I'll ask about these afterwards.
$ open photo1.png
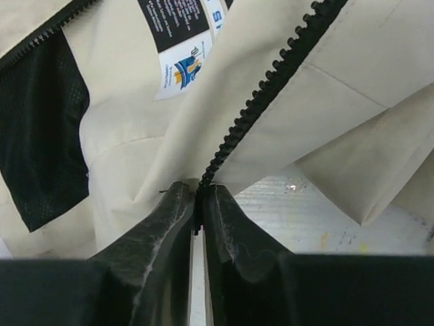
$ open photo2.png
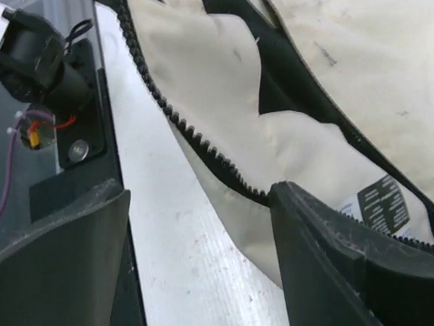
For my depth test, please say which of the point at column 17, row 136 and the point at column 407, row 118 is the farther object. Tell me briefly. The point at column 17, row 136 is more distant.
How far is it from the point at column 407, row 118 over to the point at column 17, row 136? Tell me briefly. It's about 0.501 metres.
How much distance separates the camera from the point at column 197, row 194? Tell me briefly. The point at column 197, row 194 sits about 0.435 metres away.
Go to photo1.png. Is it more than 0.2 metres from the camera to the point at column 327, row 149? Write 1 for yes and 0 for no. 0
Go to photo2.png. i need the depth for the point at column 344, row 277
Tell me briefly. I'd say 0.073 metres.
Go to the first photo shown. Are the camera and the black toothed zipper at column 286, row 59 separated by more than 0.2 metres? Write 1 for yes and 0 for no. 0
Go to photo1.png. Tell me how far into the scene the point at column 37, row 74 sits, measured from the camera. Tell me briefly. 0.225 metres from the camera.
